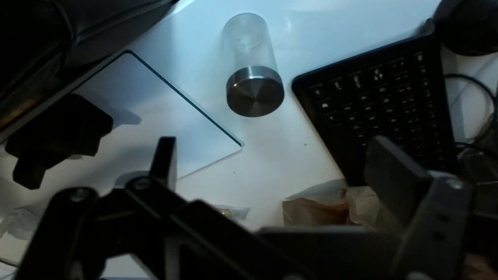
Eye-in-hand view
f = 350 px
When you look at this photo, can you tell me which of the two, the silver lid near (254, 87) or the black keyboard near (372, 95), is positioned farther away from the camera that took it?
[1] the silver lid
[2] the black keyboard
2
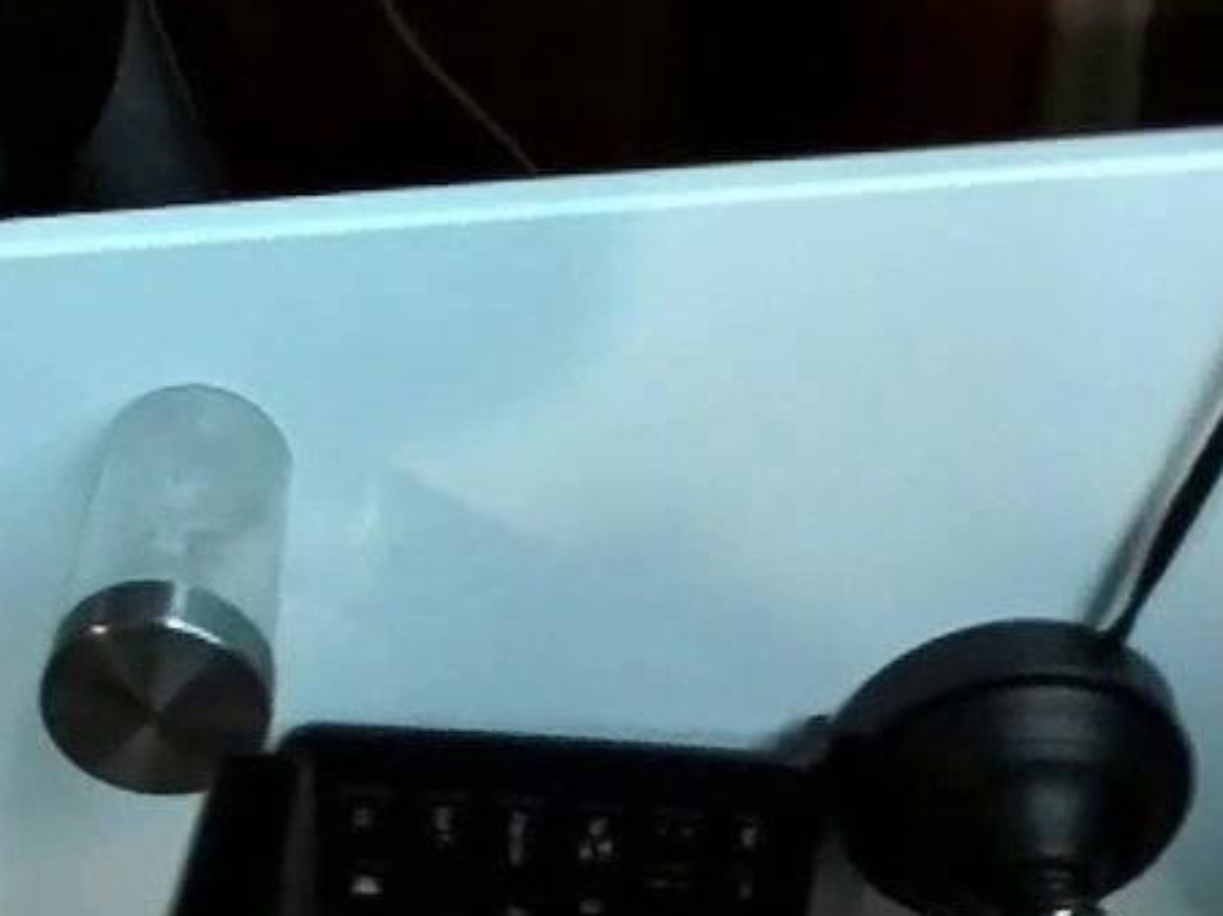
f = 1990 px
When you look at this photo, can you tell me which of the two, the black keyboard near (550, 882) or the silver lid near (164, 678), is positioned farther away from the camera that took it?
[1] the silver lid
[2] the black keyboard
2
